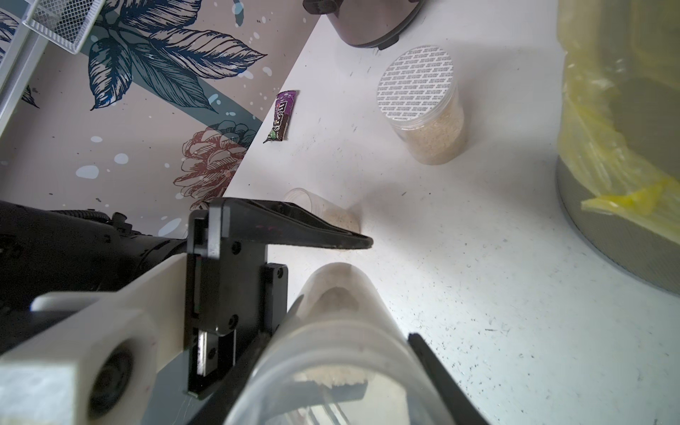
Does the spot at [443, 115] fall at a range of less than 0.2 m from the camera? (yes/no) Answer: No
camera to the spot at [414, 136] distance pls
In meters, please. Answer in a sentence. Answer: Along the camera's viewing axis, the spot at [414, 136] is 0.282 m out.
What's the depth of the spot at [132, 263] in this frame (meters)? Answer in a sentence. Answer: Seen from the camera, the spot at [132, 263] lies at a depth of 0.159 m.
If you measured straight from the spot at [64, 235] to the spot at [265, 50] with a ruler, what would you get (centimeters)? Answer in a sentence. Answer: The straight-line distance between the spot at [64, 235] and the spot at [265, 50] is 62.9 cm.
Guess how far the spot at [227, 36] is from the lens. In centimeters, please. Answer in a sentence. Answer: From the lens, the spot at [227, 36] is about 54.9 cm away.
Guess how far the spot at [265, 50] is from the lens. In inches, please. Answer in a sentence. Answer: Seen from the camera, the spot at [265, 50] lies at a depth of 24.2 in.
